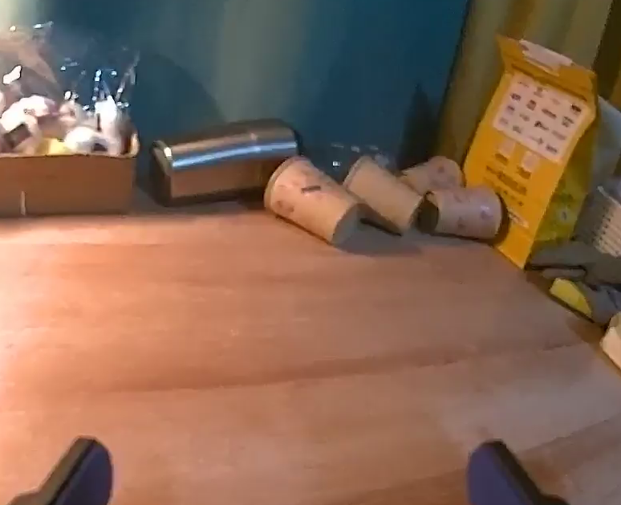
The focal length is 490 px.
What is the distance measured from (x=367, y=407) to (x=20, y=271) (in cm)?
29.4

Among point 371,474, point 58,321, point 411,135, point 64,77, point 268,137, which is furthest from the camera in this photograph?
point 411,135

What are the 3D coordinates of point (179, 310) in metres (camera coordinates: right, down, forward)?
(-0.100, 0.043, 0.366)

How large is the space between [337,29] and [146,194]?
30.1cm

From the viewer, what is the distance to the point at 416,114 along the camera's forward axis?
682mm

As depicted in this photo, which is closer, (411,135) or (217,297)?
(217,297)

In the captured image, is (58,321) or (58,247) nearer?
(58,321)

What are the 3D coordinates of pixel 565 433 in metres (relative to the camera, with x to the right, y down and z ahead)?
(0.208, 0.138, 0.340)

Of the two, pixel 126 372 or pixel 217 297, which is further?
pixel 217 297

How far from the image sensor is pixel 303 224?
0.508 meters

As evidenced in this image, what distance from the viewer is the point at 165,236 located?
45.5 centimetres

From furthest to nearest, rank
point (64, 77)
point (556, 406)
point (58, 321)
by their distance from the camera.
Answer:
point (64, 77), point (556, 406), point (58, 321)

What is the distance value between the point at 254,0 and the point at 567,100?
1.241 feet

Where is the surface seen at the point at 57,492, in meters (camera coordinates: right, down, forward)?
(-0.048, 0.045, 0.077)

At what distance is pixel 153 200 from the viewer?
51.3cm

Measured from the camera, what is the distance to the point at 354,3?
21.64 inches

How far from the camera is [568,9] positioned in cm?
60.3

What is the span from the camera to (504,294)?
512 mm

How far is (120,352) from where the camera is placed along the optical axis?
31.0 cm

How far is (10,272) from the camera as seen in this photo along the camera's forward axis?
13.74 inches

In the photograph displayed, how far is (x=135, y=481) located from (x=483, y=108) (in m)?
0.630

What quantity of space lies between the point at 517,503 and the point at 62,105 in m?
0.507

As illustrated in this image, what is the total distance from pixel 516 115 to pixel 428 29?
0.544ft
